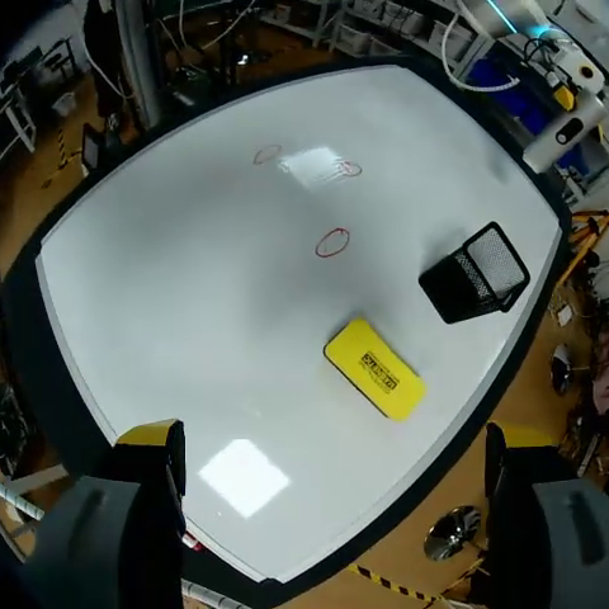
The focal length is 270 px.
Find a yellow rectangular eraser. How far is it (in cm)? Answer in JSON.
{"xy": [358, 352], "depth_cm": 25.6}
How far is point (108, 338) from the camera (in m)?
0.222
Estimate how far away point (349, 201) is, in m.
0.320
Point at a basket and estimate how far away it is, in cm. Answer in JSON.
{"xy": [478, 279], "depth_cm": 22.2}
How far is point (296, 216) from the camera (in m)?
0.299
